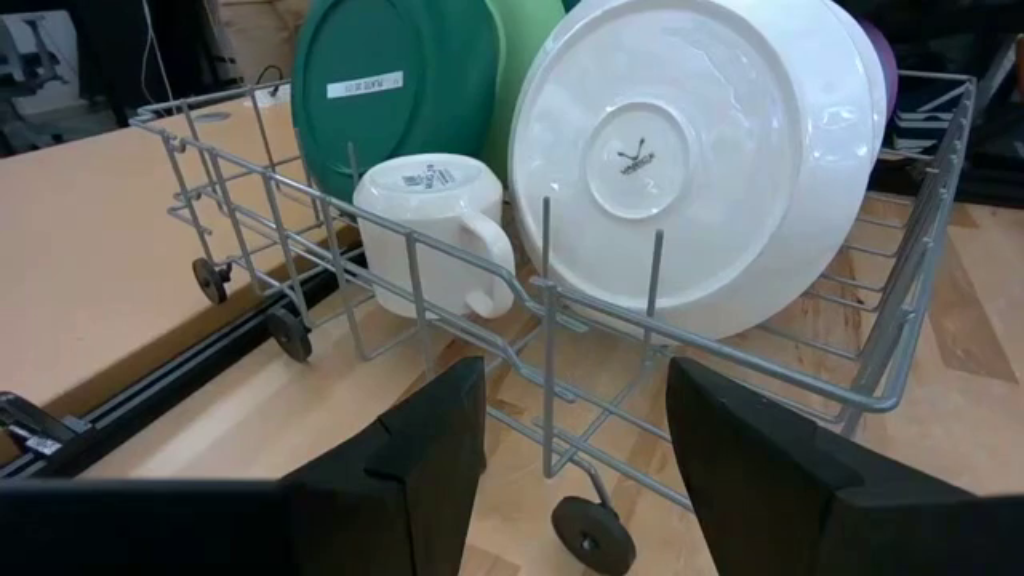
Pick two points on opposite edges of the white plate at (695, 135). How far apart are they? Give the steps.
True size ~ 19.8 cm
Opposite edges: (512, 168), (869, 168)
Apparent size = 869 - 512 = 357 px
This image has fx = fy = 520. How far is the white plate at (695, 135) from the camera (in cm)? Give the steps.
Depth = focal length * true size / apparent size = 520 * 19.8 / 357 = 28.8 cm
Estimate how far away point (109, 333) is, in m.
0.437
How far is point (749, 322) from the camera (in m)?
0.286
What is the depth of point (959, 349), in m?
0.394
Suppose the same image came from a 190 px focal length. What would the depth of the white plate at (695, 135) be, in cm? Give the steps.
Depth = focal length * true size / apparent size = 190 * 19.8 / 357 = 10.5 cm
